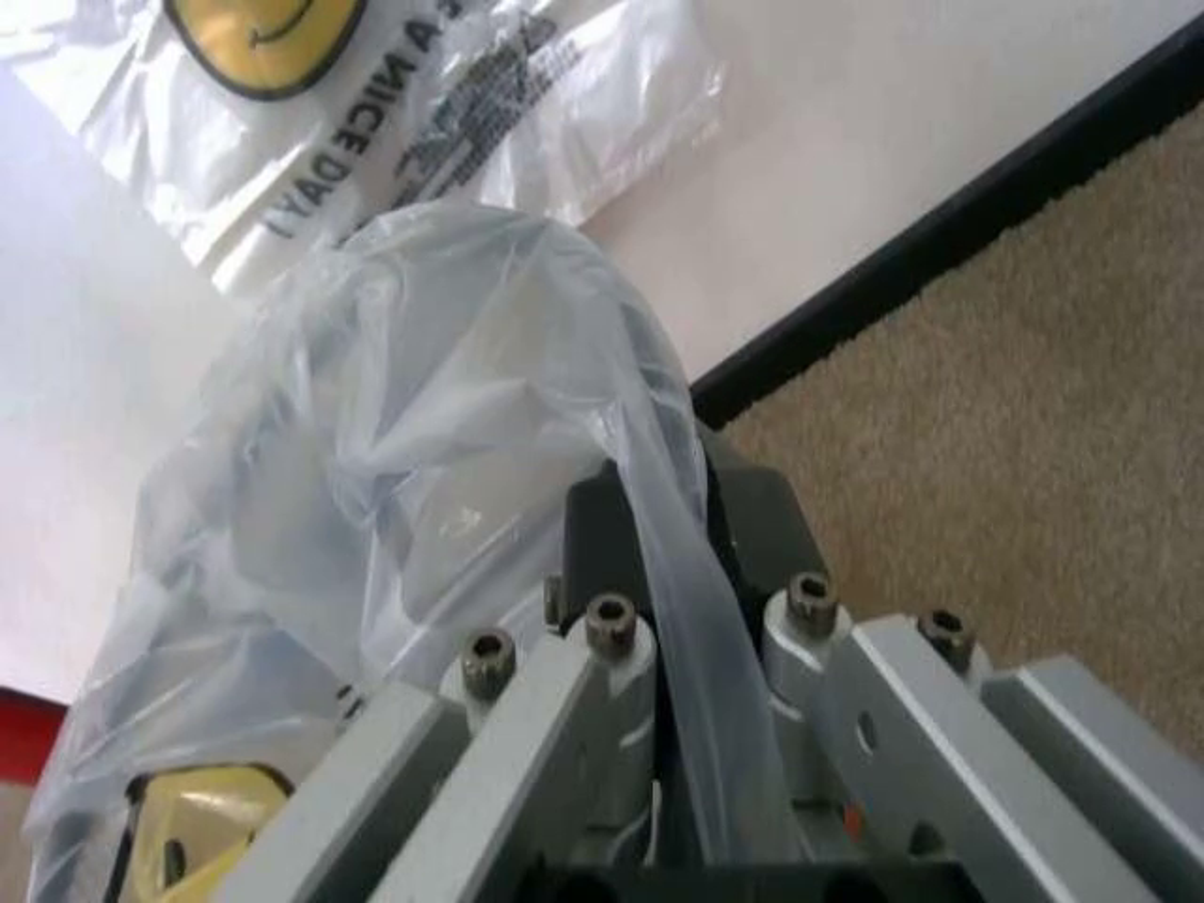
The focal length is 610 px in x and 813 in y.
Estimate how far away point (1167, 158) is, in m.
0.405
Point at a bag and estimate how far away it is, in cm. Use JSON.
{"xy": [266, 123], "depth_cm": 32.9}
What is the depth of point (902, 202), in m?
0.435
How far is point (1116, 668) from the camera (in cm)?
33.9
